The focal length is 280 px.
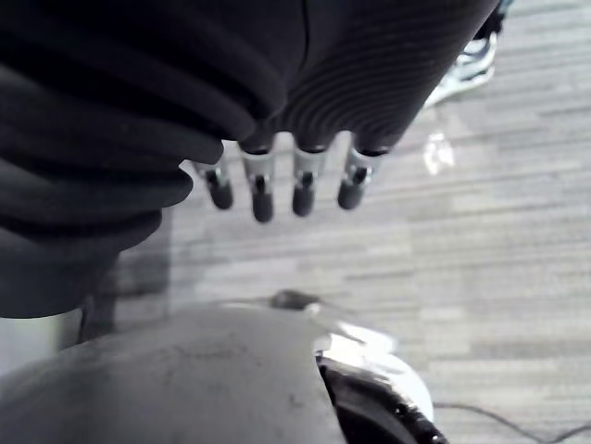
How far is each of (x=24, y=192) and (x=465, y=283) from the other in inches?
23.91

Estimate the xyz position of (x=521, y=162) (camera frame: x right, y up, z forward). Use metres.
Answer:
(0.435, 0.114, 0.551)

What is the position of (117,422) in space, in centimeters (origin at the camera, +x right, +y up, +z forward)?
(-4.3, -4.8, 6.4)

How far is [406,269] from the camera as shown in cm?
54.8

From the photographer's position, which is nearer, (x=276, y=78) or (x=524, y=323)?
(x=276, y=78)

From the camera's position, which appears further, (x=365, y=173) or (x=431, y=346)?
(x=431, y=346)

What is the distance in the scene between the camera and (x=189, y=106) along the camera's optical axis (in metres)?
0.063

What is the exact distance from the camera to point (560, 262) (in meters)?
0.499

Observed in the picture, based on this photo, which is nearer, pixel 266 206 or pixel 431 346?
pixel 266 206

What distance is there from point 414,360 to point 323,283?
0.215m

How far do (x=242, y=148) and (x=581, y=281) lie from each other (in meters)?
0.648

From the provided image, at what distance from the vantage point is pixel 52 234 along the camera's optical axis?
0.263ft

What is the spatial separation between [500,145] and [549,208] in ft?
0.478

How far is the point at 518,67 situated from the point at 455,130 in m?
0.188

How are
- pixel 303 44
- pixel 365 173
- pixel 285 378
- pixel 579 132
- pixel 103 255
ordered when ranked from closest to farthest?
pixel 303 44, pixel 103 255, pixel 285 378, pixel 365 173, pixel 579 132

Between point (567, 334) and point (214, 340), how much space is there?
621 millimetres

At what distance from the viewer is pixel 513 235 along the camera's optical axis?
0.525m

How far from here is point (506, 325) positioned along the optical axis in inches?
19.50

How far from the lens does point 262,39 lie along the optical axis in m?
0.056

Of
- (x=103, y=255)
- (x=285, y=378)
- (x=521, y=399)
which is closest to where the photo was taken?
(x=103, y=255)

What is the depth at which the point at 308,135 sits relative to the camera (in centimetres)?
10.4

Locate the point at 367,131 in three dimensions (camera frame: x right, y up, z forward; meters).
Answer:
(0.025, 0.032, 0.101)

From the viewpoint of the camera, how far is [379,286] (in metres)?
0.550
